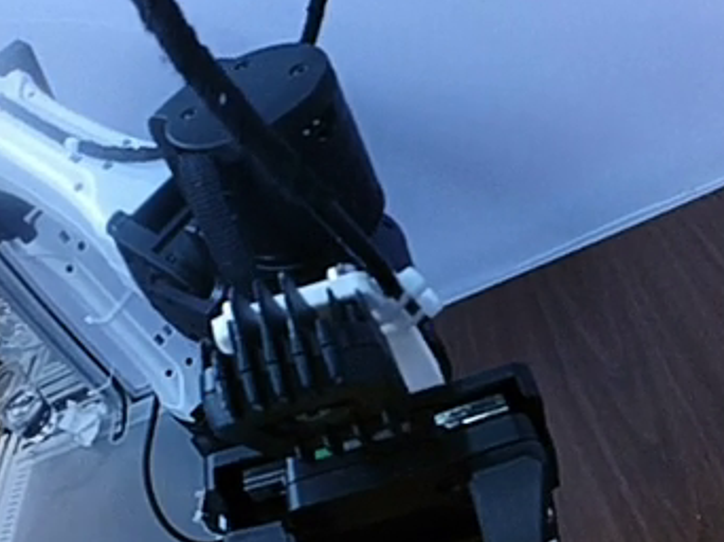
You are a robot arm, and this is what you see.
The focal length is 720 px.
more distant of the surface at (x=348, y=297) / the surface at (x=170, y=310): The surface at (x=170, y=310).
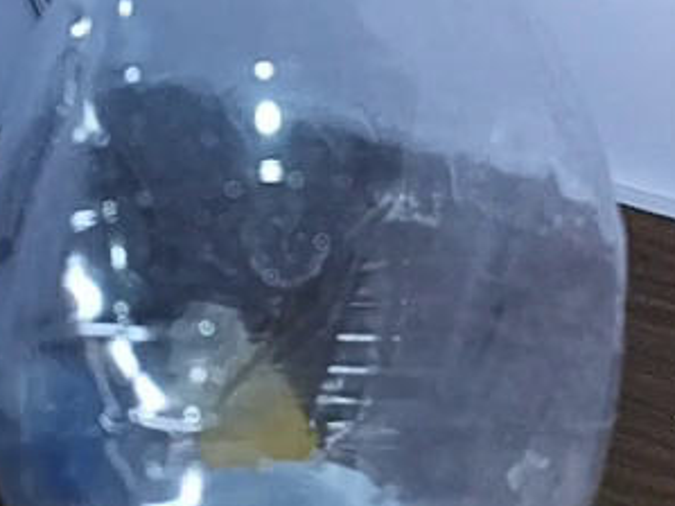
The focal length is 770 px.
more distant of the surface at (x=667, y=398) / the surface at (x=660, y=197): The surface at (x=660, y=197).
